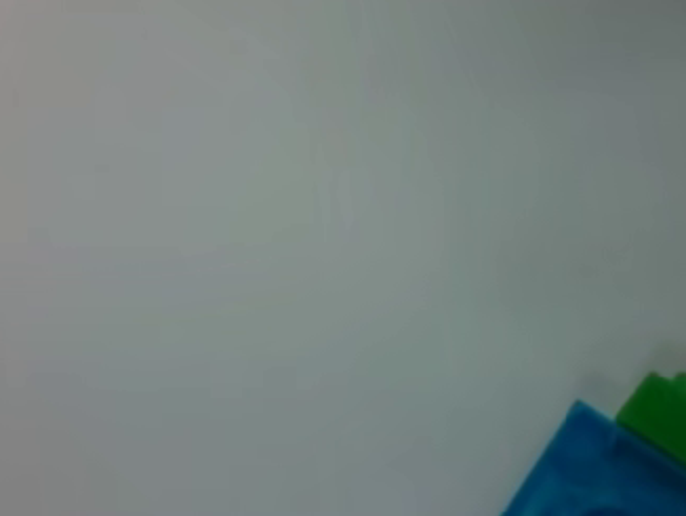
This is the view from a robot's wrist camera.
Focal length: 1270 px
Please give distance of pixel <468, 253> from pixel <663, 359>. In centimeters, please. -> Around 3.7 centimeters.
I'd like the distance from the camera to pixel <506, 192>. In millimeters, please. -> Roughly 217 millimeters from the viewpoint.
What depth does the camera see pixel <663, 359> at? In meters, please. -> 0.204 meters.
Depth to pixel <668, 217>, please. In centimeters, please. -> The depth is 21.2 centimeters.
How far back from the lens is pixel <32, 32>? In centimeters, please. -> The camera is 23.8 centimeters from pixel <32, 32>.
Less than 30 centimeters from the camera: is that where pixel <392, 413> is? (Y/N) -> Y
